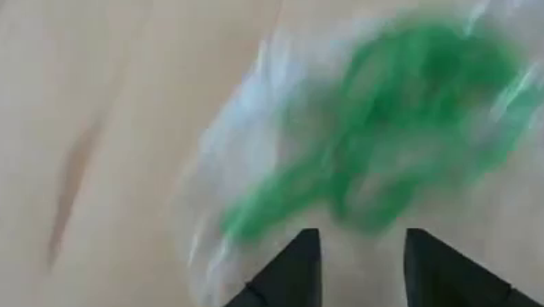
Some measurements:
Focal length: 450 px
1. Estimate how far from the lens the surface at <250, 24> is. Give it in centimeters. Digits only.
15.1
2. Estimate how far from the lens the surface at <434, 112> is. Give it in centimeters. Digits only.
14.0
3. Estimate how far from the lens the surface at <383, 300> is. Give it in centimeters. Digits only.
12.4
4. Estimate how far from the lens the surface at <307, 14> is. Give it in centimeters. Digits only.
15.2
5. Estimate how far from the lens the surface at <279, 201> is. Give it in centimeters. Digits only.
13.3
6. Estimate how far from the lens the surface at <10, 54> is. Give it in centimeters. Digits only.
14.9
